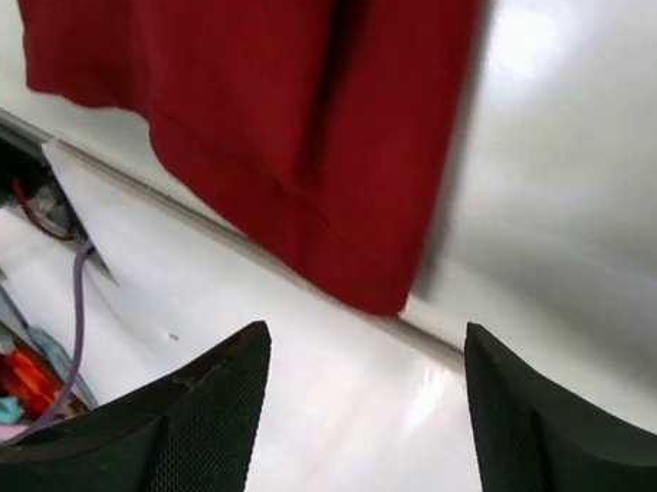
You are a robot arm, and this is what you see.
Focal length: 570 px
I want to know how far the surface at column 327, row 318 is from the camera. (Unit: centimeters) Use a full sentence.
From the viewpoint of this photo, the surface at column 327, row 318 is 25.6 centimetres away.

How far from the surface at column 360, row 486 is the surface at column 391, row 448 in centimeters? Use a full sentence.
The Euclidean distance from the surface at column 391, row 448 to the surface at column 360, row 486 measures 8.3 centimetres.

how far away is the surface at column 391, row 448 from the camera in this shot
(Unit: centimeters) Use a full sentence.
In this image, the depth of the surface at column 391, row 448 is roughly 28.9 centimetres.

